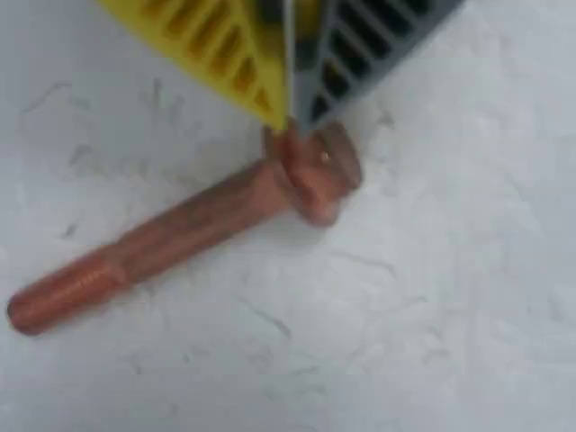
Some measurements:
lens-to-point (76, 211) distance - 14.4 centimetres.
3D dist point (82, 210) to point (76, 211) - 0.2 centimetres.
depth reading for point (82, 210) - 14.4 centimetres.
